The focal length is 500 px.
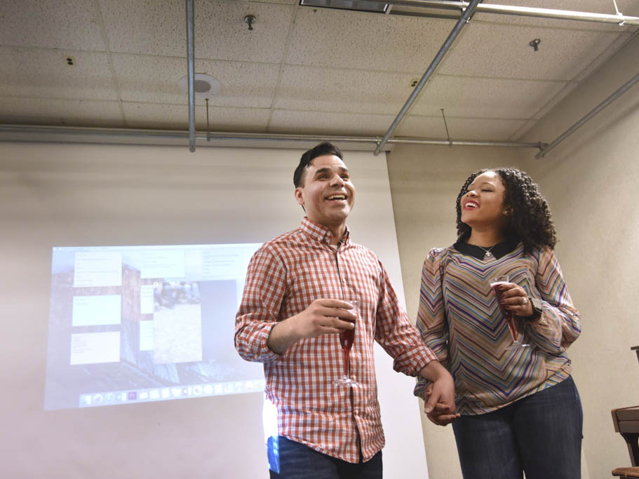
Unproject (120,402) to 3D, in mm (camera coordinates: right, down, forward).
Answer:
(-1343, 1106, 3388)

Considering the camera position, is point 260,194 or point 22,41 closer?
point 22,41

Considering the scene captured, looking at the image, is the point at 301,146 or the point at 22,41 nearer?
the point at 22,41

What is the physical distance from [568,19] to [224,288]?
287 cm

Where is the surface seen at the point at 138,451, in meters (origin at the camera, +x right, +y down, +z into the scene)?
(-1.20, 1.40, 3.31)

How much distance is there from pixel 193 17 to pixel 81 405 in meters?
2.55

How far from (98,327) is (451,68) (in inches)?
121

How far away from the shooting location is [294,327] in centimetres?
115

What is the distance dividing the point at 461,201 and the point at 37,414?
121 inches

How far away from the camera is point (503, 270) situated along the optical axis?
153cm

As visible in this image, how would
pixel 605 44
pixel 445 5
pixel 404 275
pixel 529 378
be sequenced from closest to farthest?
pixel 529 378 < pixel 445 5 < pixel 605 44 < pixel 404 275

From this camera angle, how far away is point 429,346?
1564mm

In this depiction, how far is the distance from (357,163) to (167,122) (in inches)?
62.2

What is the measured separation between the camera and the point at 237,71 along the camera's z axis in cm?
335

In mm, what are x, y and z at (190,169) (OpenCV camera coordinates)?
(-1028, -559, 3985)

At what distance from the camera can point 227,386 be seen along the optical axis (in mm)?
3561

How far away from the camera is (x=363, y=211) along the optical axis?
4144 mm

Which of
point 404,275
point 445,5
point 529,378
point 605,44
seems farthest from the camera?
point 404,275

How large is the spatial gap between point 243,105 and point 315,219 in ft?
8.16

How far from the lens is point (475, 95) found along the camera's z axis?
3.85 meters

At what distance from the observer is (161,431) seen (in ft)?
11.1

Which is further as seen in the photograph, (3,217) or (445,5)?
(3,217)

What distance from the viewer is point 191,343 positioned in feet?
11.8
